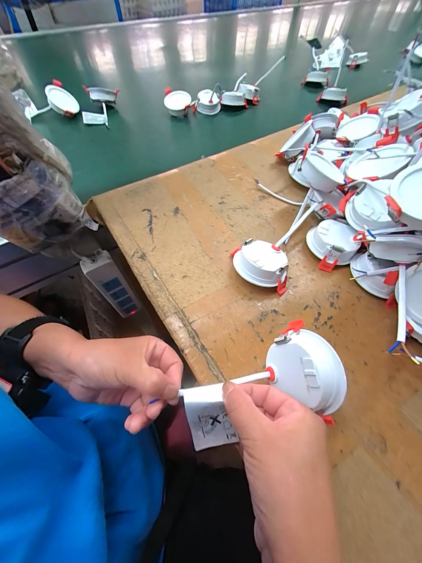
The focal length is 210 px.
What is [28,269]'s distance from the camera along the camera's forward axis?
0.413 meters

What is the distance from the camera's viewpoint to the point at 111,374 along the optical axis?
0.185m

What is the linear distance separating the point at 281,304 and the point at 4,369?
0.315m

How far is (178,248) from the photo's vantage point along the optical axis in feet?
1.041

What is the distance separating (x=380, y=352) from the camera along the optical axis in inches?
9.78

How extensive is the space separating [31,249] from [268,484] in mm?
409

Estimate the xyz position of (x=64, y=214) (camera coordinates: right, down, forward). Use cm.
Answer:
(-21.2, -9.7, 30.9)

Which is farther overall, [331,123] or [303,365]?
[331,123]

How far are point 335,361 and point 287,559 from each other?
0.121 m

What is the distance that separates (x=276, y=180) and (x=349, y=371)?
33.8 centimetres

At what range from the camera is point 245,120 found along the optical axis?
63.2 cm

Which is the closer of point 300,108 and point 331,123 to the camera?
point 331,123

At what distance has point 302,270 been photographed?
0.997 feet

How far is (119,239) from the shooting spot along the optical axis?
32.3cm

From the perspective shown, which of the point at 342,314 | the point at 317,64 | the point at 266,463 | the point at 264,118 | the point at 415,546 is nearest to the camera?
the point at 266,463

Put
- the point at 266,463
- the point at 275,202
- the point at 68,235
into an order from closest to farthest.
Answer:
the point at 266,463 < the point at 68,235 < the point at 275,202

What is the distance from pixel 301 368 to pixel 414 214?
0.582 ft

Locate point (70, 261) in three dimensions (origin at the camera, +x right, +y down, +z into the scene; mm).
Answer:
(-291, -41, 443)

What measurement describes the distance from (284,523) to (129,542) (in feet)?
0.707

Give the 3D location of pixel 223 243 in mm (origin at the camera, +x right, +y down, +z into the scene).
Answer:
(20, -58, 328)

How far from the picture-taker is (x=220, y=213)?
36.0 centimetres

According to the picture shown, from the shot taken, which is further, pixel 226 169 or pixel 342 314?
pixel 226 169

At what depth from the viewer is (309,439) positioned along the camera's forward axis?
0.461 feet
